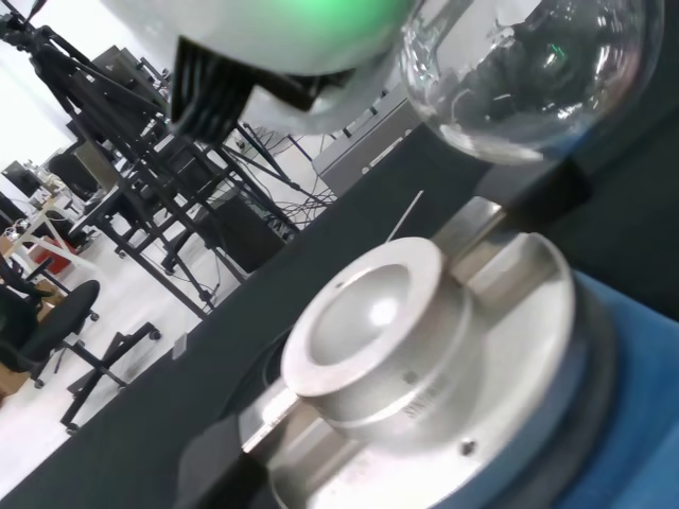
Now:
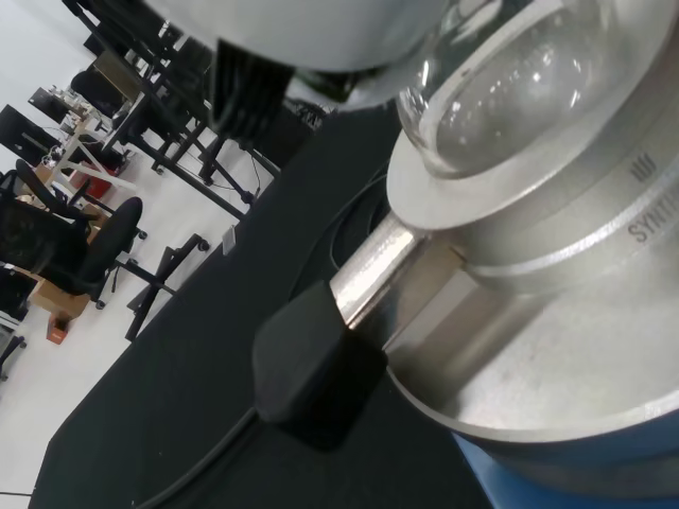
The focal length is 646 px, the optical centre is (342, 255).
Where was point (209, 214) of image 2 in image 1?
[165, 304]
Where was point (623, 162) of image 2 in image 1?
[397, 372]
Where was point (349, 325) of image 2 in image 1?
[245, 449]
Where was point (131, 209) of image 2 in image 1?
[87, 292]
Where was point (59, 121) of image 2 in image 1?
[29, 195]
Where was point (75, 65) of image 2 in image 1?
[54, 144]
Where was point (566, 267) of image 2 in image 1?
[372, 427]
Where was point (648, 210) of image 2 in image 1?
[414, 400]
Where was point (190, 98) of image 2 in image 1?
[163, 194]
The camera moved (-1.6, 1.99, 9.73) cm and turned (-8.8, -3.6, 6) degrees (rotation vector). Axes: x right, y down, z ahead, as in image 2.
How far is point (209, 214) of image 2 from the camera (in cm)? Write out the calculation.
Match in image 1: (165, 304)
Lens distortion: small
Without the rotation = (165, 304) rotated by (8.8, 3.6, -6) degrees = (209, 221)
Disparity in y = 221 - 214 = 7 px, too small to triangulate
Depth ≈ 308.2 cm
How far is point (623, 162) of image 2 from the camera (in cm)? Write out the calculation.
Match in image 1: (397, 372)
Lens distortion: small
Without the rotation = (397, 372) rotated by (8.8, 3.6, -6) degrees = (444, 264)
Disparity in x = 444 - 623 = -179 px
Pixels from centre = 444 - 342 = 102 px
Depth = (focal length · move right - pixels from centre · move ahead) / disparity = (646 · (-1.6) - 102 · 9.73) / (-179) = (-1033.6 - 992.46) / (-179) = -2026.06 / (-179) = 11.3 cm
